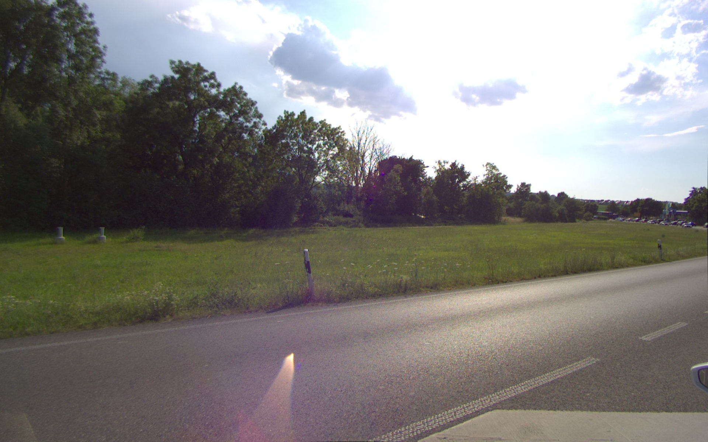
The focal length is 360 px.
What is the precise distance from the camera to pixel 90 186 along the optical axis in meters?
28.6

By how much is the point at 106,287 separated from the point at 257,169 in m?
38.5

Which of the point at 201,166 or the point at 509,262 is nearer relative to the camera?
the point at 509,262

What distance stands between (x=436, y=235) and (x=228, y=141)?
28.3 metres

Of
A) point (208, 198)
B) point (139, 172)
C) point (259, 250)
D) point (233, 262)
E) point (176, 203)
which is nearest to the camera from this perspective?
point (233, 262)

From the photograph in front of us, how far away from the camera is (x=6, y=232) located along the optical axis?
862 inches

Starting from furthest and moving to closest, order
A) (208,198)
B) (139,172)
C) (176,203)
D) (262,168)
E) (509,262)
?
(262,168), (208,198), (176,203), (139,172), (509,262)

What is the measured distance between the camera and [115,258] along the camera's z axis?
1367 cm

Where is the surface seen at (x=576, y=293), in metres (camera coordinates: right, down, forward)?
(4.92, 1.51, 8.12)

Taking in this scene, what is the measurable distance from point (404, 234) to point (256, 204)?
1589cm

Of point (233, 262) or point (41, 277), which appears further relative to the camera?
point (233, 262)

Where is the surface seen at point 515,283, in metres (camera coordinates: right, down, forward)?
(4.17, 1.51, 9.54)

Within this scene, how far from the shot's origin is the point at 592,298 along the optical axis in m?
7.54

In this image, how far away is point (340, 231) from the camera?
34.4m

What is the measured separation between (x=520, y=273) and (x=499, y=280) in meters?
1.52

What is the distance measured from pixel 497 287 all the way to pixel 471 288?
735 millimetres

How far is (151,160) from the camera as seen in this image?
36.9 m

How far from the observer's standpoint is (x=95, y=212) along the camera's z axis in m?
28.5

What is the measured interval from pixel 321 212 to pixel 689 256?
3993 cm

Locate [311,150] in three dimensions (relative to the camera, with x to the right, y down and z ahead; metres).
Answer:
(-5.60, -8.78, 45.18)

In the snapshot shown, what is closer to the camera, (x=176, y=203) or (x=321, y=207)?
(x=176, y=203)

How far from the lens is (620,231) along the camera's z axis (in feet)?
157

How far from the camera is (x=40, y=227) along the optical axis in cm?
2615
